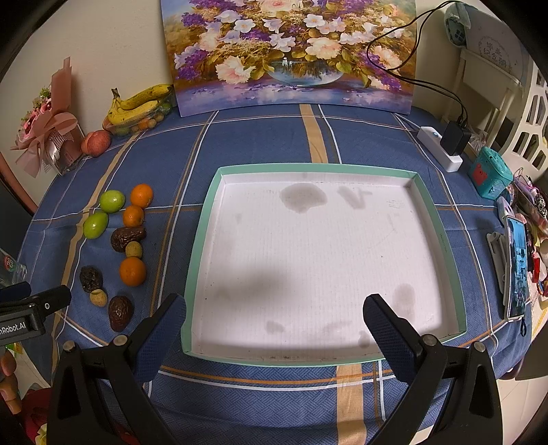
(1) Tell me if the surface at 362,101 is beyond 600 mm from the camera. Return a boolean.
Solution: false
(2) From the camera, how far is the surface at 133,131? Roughly is fine.
Solution: approximately 431 mm
(3) How far is the surface at 170,282 from me, looking through this camera? Roughly is fine.
Solution: approximately 218 mm
(4) Quick one: depth of the surface at 236,310? Roughly is fine.
Solution: approximately 198 mm
